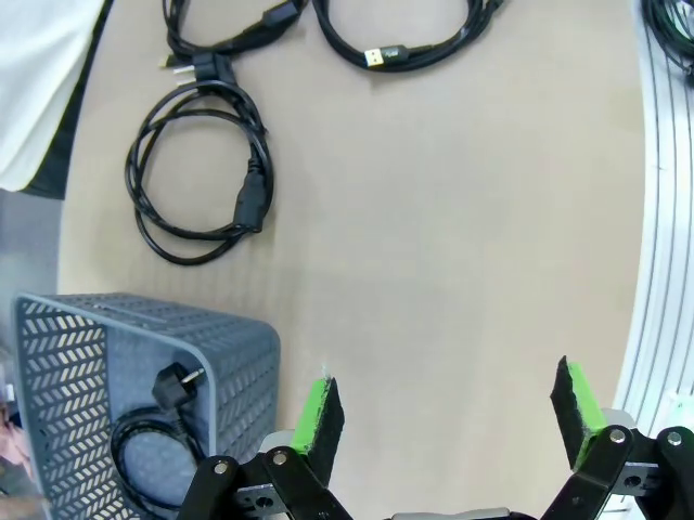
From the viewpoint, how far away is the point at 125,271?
361 millimetres

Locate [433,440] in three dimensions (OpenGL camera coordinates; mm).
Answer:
(71, -147, -305)

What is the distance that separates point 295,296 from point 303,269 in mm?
24

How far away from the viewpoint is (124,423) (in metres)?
0.353

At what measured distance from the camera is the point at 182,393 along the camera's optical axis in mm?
307

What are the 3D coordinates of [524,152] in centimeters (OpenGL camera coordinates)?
(14.0, 9.1, -28.4)

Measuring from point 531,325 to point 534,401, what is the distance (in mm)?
65

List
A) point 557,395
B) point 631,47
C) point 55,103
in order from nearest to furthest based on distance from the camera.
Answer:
1. point 557,395
2. point 631,47
3. point 55,103

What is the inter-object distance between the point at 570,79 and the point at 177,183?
0.369 metres

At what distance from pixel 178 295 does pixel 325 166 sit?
182 mm

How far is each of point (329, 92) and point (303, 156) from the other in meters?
0.061

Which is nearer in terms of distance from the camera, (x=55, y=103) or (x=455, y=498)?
(x=455, y=498)

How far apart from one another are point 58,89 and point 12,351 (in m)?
0.299

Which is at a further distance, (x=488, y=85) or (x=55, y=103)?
(x=55, y=103)

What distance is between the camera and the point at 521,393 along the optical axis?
290 mm

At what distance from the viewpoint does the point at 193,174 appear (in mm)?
341

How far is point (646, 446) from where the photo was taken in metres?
0.074

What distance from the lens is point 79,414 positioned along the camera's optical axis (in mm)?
322

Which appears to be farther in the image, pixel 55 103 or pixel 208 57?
pixel 55 103

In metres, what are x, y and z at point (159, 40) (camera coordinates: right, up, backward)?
(-0.208, 0.249, -0.348)

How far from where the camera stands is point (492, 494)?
295mm

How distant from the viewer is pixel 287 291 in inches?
12.81

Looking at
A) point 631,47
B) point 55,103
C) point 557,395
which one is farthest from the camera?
point 55,103
